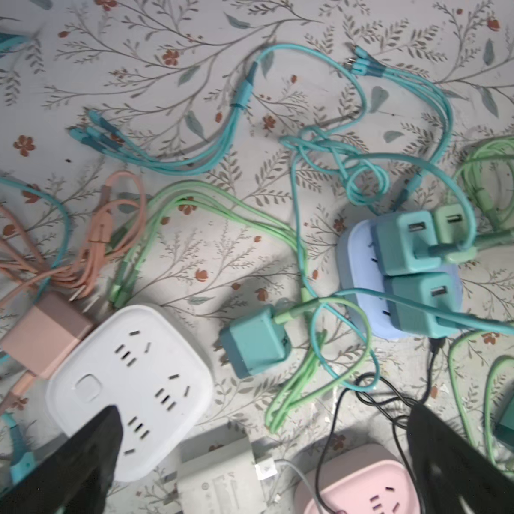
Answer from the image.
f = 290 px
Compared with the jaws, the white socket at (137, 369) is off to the left.
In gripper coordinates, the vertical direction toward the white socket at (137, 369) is down.
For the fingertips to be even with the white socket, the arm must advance 9.4cm.
